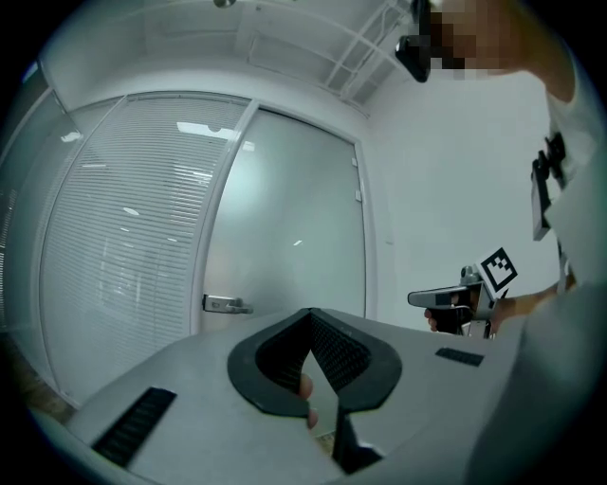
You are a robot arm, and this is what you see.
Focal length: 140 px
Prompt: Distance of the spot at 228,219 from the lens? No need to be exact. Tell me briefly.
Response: Close to 615 millimetres.

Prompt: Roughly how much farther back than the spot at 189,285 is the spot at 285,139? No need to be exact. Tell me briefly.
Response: 377 millimetres, approximately.

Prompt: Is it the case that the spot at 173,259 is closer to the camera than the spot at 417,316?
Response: yes

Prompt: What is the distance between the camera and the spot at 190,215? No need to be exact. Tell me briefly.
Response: 508 millimetres or so.

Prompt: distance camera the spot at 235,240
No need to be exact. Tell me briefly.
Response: 611 millimetres, roughly.

